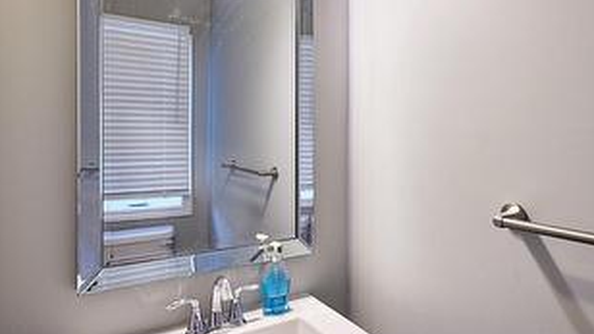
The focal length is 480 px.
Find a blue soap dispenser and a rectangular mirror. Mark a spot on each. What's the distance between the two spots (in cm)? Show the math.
Blue soap dispenser: pixel (274, 278), depth ≈ 113.4 cm
Rectangular mirror: pixel (189, 99), depth ≈ 108.6 cm
Difference in the image plane ≈ 45.6 cm
Depth difference = 113.4 - 108.6 = 4.8 cm
Straight-line distance = √(difference in the image plane² + depth difference²) = √(45.6² + 4.8²) = 45.9 cm
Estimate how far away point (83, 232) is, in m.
0.948
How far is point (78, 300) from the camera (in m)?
0.954
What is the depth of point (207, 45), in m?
1.108
